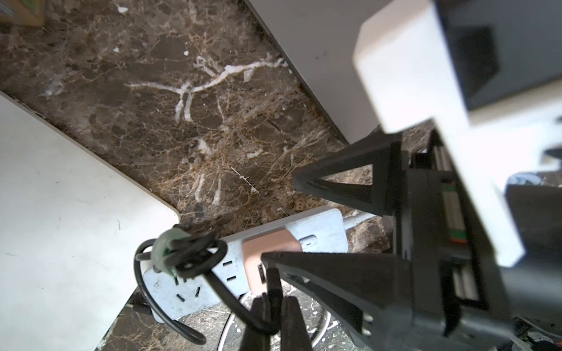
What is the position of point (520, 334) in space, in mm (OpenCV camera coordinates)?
(311, 195, 293)

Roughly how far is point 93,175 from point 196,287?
11.5cm

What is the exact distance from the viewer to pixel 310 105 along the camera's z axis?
0.733 feet

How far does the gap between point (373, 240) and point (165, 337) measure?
224 mm

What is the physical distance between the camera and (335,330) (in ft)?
0.774

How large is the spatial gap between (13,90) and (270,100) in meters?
0.202

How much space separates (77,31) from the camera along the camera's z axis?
17.5cm

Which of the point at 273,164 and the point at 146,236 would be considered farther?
the point at 273,164

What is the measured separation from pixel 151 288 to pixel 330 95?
0.715ft

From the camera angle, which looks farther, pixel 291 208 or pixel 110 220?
pixel 291 208

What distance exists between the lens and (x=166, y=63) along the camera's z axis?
0.628 ft

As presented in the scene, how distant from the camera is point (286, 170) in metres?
0.219

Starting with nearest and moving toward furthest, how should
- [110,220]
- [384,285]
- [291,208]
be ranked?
1. [384,285]
2. [110,220]
3. [291,208]

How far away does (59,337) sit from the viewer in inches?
6.46

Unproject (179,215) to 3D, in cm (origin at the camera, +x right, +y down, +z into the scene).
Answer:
(-9.0, 3.3, 19.2)

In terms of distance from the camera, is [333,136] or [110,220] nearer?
[110,220]

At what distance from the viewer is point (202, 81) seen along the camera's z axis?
7.83 inches

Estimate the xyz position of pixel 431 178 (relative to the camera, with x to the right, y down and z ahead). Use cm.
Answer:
(7.2, 0.2, 10.9)

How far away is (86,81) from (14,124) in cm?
5.6

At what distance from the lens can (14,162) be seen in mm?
155

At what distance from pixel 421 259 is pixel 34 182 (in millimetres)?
249

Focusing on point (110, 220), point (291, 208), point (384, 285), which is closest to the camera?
point (384, 285)

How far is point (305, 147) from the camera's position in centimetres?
22.3
